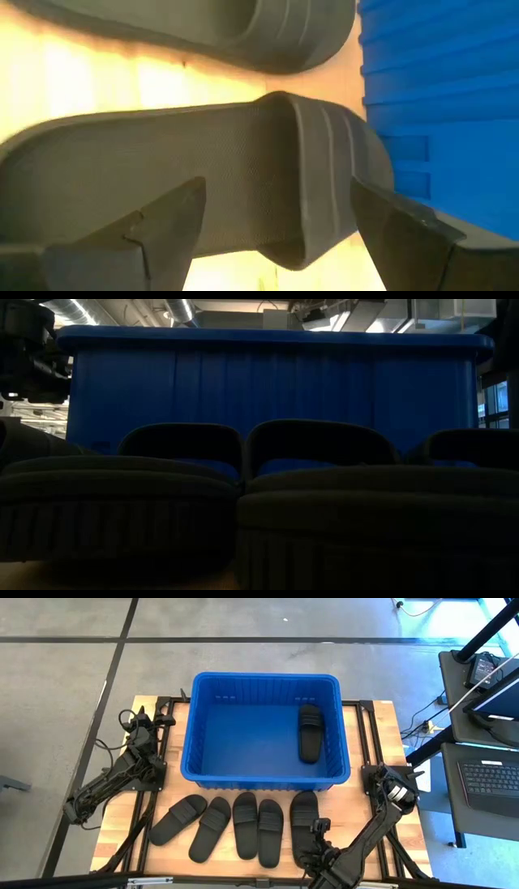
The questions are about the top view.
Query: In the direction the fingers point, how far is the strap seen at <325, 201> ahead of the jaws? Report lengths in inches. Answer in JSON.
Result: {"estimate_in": 1.6}
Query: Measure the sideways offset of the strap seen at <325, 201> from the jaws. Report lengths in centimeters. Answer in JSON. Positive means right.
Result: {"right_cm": 3.0}
